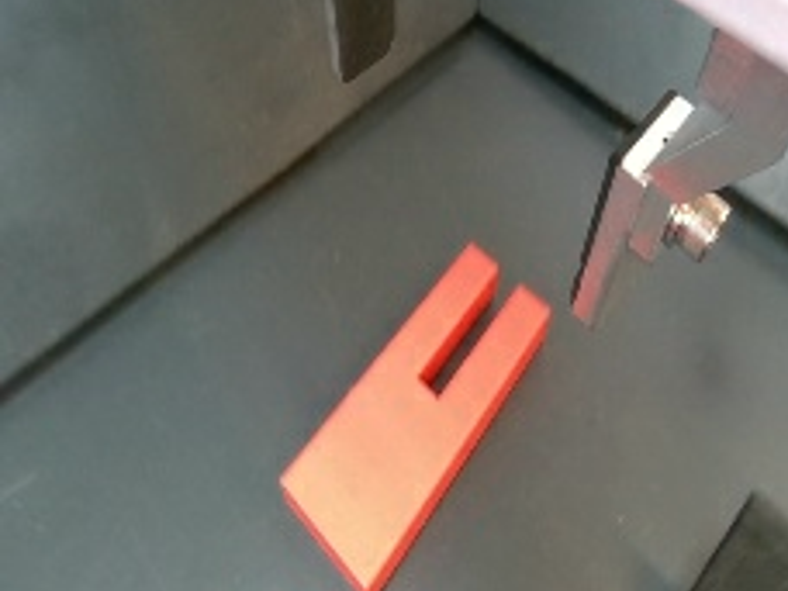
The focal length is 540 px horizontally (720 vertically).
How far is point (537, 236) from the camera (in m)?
0.25
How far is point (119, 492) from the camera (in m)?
0.19
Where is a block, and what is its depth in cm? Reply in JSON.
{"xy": [385, 457], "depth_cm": 17.8}
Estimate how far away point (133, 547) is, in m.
0.18
